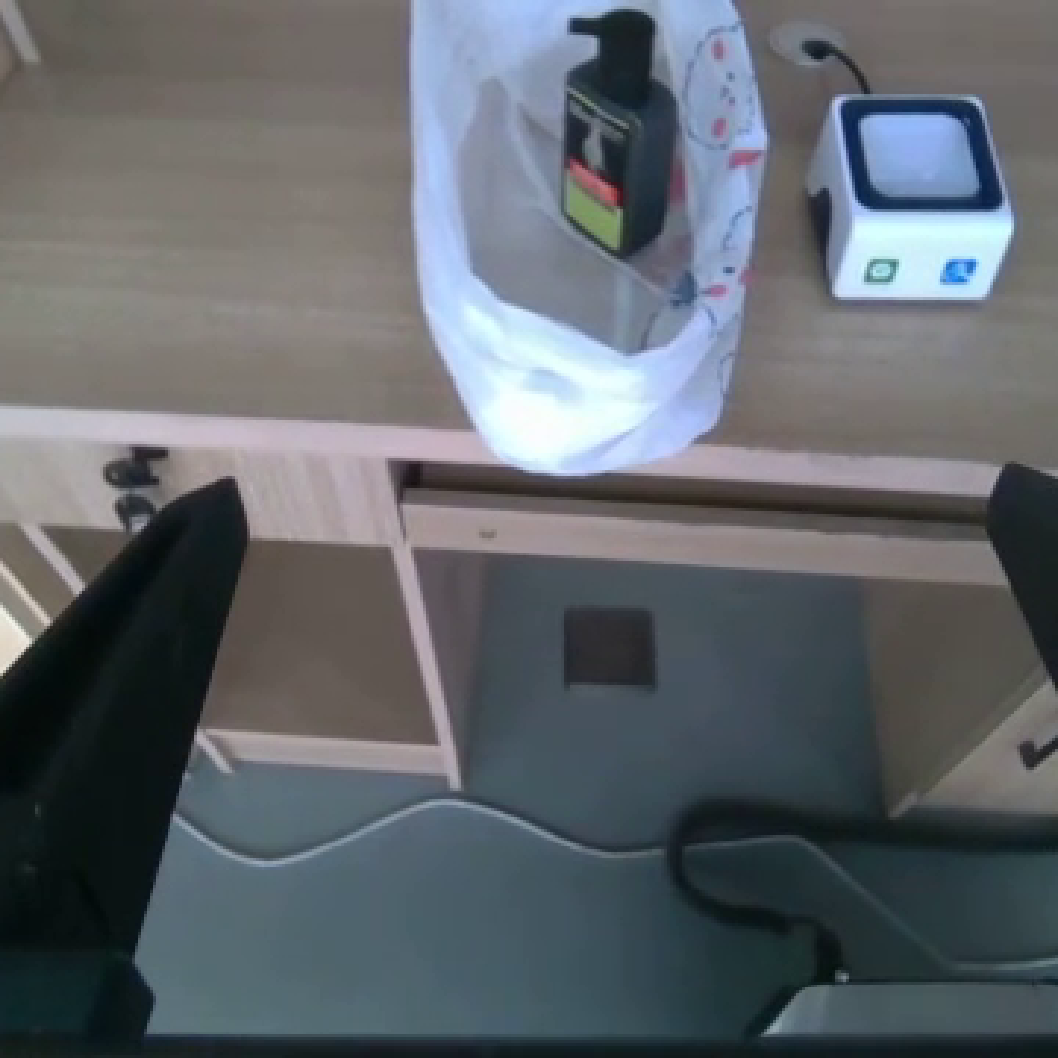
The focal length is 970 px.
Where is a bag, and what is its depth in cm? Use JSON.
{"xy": [586, 339], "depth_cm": 42.6}
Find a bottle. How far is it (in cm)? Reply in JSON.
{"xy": [618, 116], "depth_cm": 51.3}
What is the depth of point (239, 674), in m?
1.081
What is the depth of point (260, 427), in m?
0.517
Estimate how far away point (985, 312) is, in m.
0.563
